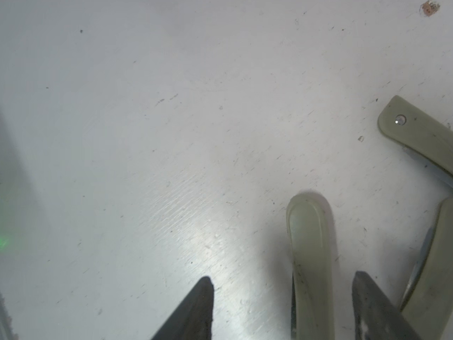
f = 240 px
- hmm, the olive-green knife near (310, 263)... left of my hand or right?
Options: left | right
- right
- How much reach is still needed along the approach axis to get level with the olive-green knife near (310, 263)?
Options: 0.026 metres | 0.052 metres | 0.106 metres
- 0.026 metres
